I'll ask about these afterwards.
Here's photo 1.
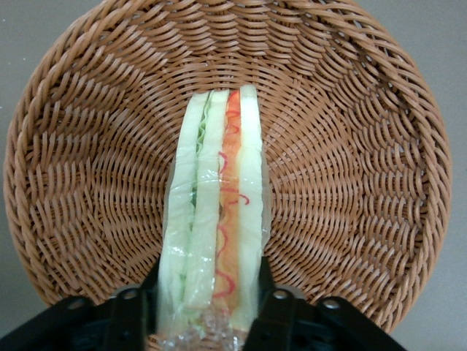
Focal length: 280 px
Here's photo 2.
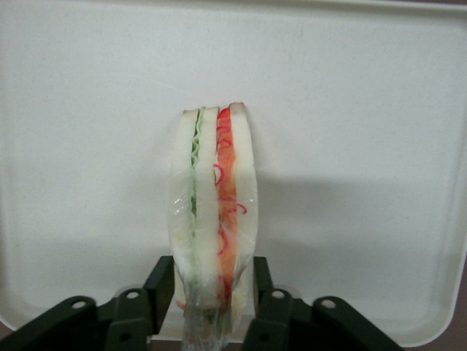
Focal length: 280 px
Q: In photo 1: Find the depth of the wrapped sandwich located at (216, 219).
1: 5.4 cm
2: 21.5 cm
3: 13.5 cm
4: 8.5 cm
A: 3: 13.5 cm
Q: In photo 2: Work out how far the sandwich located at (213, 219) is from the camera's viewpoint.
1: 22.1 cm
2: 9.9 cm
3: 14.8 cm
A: 3: 14.8 cm
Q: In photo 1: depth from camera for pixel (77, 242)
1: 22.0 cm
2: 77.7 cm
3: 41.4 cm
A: 1: 22.0 cm
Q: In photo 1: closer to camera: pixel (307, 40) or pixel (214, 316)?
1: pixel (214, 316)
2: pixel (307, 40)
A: 1: pixel (214, 316)
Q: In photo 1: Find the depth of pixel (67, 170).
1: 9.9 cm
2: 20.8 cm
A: 2: 20.8 cm
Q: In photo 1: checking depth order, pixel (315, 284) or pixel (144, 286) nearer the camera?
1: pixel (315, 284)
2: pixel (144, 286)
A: 2: pixel (144, 286)
